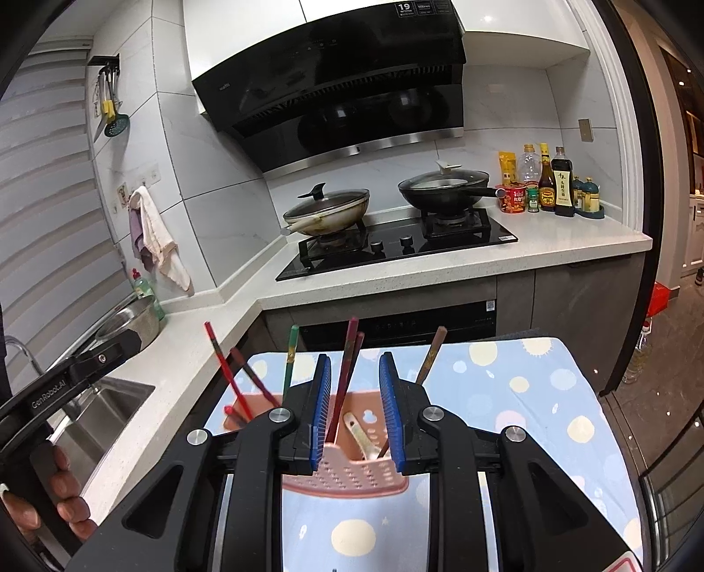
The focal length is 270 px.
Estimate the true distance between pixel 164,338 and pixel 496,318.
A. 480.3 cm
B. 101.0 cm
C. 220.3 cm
B
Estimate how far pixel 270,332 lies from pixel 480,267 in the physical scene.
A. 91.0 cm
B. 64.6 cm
B
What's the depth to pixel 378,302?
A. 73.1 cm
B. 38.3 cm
A
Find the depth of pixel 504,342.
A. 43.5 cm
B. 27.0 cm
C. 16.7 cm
A
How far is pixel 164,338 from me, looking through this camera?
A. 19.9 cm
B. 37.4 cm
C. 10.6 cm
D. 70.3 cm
D
